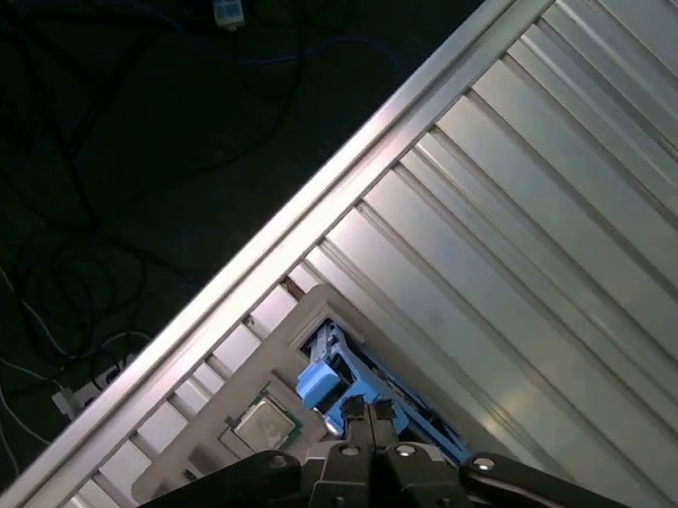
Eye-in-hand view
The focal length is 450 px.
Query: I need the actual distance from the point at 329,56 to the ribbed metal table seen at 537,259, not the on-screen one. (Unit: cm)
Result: 98.0
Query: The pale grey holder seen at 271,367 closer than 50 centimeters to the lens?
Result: yes
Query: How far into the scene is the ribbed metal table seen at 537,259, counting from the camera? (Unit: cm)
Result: 33.7
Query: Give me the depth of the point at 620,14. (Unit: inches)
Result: 13.6
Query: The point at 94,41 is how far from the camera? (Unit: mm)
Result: 1116
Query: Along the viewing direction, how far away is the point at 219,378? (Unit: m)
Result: 0.325
